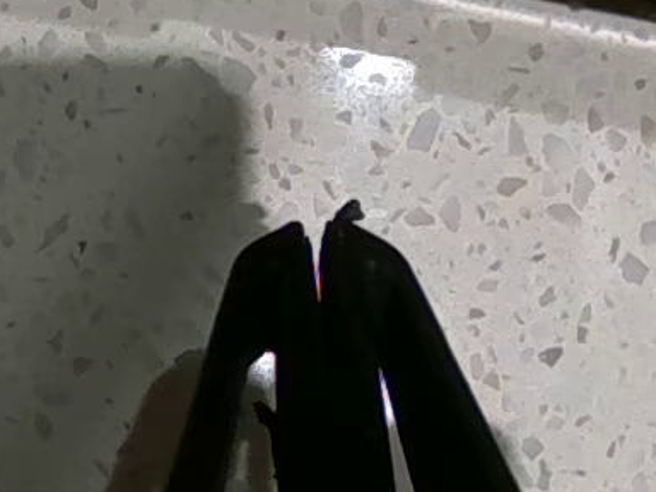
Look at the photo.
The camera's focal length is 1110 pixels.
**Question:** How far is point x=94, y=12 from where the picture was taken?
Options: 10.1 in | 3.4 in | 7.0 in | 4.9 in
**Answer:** 7.0 in

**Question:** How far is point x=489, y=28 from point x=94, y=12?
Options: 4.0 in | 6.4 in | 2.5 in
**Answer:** 2.5 in

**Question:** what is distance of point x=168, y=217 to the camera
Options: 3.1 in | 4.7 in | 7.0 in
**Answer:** 7.0 in

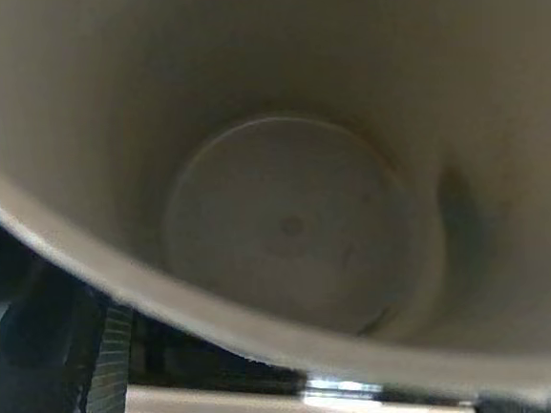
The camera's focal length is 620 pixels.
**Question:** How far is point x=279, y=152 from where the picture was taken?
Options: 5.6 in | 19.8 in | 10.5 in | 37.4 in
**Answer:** 5.6 in

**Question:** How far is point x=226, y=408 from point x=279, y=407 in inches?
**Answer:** 0.5 in.

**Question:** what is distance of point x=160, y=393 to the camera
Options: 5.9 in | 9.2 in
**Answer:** 5.9 in

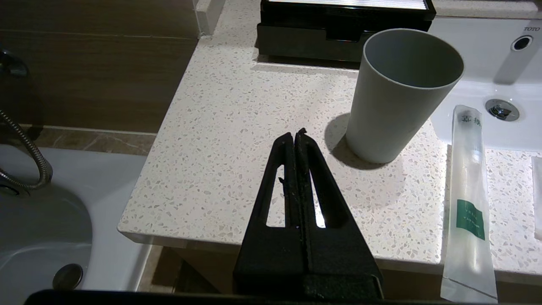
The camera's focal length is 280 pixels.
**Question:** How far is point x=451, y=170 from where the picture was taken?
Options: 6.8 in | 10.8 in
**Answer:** 10.8 in

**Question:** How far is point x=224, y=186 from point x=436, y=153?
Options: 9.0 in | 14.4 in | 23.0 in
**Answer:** 9.0 in

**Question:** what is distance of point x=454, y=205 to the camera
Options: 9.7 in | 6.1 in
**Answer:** 9.7 in

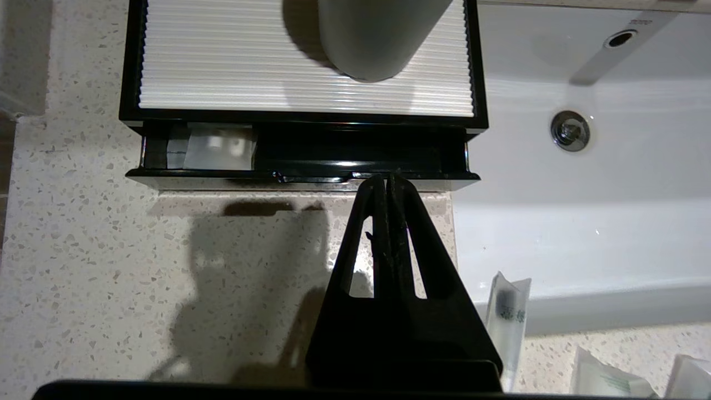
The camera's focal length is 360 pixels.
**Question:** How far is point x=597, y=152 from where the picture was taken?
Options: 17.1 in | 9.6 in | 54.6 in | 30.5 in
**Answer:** 17.1 in

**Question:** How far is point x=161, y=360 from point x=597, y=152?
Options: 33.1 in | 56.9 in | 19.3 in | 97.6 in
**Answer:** 19.3 in

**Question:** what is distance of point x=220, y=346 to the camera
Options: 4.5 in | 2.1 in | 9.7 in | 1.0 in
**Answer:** 9.7 in

